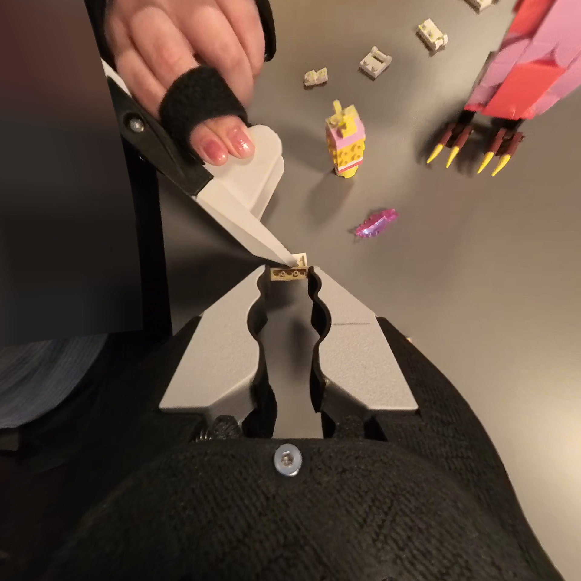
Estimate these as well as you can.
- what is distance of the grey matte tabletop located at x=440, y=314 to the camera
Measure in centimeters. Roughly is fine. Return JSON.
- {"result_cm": 14}
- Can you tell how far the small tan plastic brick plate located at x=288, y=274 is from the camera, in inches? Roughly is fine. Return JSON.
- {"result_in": 6}
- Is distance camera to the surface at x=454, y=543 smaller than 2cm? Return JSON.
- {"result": false}
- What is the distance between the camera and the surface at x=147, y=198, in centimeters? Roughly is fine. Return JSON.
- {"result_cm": 26}
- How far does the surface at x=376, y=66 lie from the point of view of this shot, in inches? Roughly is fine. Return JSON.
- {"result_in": 7}
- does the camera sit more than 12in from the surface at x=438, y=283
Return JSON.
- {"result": false}
